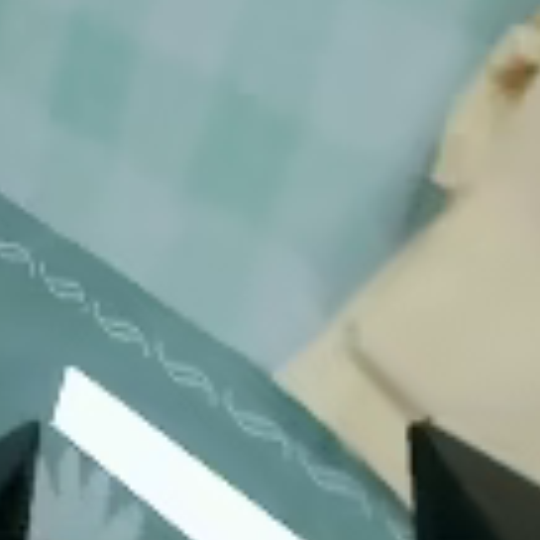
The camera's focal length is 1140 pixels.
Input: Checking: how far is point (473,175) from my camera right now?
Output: 28.6 cm
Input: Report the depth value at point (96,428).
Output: 41.0 cm
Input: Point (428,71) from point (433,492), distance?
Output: 14.6 cm
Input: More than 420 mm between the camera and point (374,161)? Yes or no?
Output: no
